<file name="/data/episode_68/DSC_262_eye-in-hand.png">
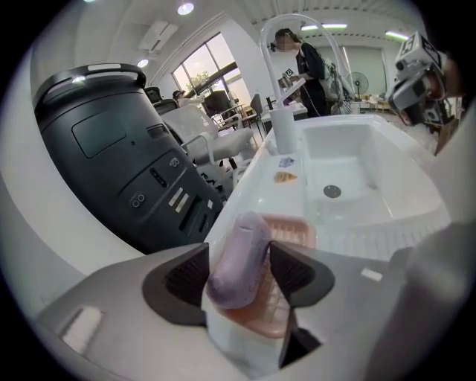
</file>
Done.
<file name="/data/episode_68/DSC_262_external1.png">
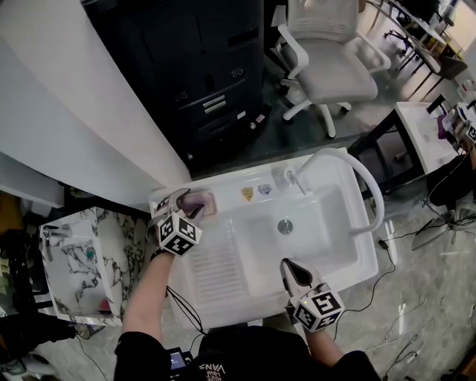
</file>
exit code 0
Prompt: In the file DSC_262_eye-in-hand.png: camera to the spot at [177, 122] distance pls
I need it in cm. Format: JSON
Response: {"value_cm": 78.3}

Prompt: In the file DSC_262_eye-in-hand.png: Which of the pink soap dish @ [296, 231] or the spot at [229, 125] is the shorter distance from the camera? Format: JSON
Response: {"value": "pink soap dish @ [296, 231]"}

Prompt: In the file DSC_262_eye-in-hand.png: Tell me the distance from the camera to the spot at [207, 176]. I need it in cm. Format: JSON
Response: {"value_cm": 143.6}

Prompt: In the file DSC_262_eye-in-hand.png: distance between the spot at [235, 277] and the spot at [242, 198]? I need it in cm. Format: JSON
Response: {"value_cm": 12.1}

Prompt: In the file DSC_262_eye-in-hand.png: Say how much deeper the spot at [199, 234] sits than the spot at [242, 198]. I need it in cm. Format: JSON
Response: {"value_cm": 29.7}

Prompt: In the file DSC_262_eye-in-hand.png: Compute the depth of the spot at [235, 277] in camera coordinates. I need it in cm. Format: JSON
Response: {"value_cm": 6.6}

